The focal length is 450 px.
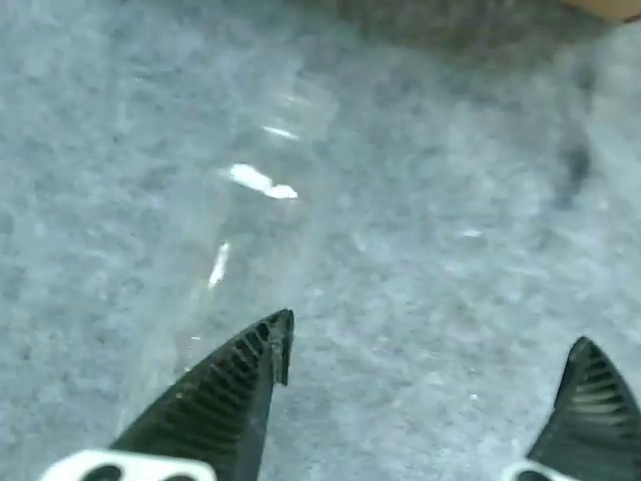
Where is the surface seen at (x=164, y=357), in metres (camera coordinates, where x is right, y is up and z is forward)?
(-0.058, -0.040, 0.158)

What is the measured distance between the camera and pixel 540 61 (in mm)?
128

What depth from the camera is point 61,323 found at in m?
0.157

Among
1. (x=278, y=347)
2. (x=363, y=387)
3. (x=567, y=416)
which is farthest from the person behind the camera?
(x=363, y=387)

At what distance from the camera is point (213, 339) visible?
155 millimetres

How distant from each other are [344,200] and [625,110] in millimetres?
85

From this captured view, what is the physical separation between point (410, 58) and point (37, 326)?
15.2 centimetres

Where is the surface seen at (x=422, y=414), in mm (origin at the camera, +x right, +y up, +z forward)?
(31, -60, 156)

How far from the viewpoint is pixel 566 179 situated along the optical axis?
135mm

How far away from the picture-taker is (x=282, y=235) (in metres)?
0.144

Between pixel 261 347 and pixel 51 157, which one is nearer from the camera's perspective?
pixel 261 347

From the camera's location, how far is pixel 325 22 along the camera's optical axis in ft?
0.424

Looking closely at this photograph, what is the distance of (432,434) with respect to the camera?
15.8 centimetres

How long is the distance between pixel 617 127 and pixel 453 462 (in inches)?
4.78

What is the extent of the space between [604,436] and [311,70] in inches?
4.47

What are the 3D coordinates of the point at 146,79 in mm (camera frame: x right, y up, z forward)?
(-56, 48, 136)

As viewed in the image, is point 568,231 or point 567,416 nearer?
point 567,416

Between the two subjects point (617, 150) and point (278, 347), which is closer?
point (278, 347)

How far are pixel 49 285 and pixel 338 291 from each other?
3.84 inches

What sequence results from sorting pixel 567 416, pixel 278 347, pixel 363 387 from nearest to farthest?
pixel 567 416 → pixel 278 347 → pixel 363 387

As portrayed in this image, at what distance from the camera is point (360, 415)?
158 mm

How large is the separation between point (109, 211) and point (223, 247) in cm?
3.8

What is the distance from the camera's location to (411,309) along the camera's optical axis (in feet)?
0.484
